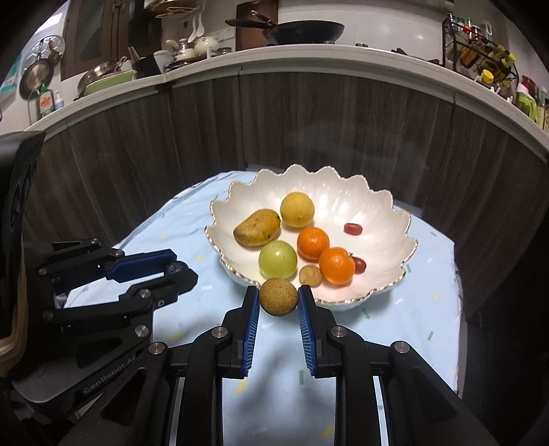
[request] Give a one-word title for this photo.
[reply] Fruit
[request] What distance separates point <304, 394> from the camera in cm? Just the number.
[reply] 16.0
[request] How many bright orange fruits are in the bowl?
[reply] There are two bright orange fruits in the bowl.
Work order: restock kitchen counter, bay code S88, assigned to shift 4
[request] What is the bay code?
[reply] The bay code is S88.
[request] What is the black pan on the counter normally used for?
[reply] It is normally used for frying food.
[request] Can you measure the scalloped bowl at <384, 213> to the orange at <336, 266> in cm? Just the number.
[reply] 13.8
